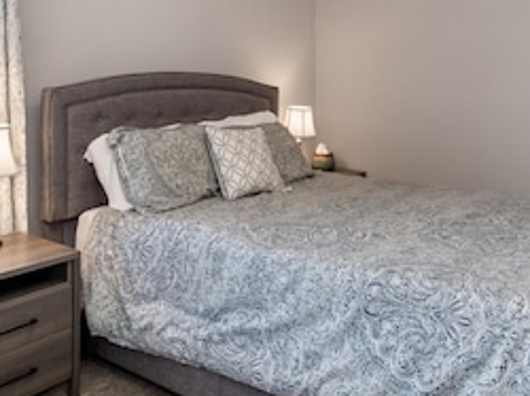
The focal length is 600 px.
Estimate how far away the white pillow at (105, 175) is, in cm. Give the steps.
Edge pixels: (103, 133), (119, 211)
Physical size ≈ 36.8 cm
Apparent size = √((119 − 103)² + (211 − 133)²) = 80 px
Depth = focal length × physical size ÷ apparent size = 600 × 36.8 ÷ 80 = 276.0 cm
